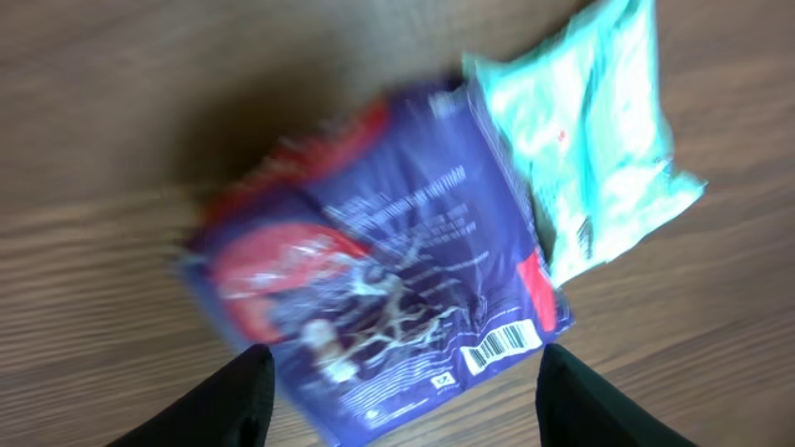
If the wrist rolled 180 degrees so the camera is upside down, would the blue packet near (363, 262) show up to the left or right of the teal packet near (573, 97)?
Right
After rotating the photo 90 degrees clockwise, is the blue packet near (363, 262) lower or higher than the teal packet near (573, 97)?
Higher
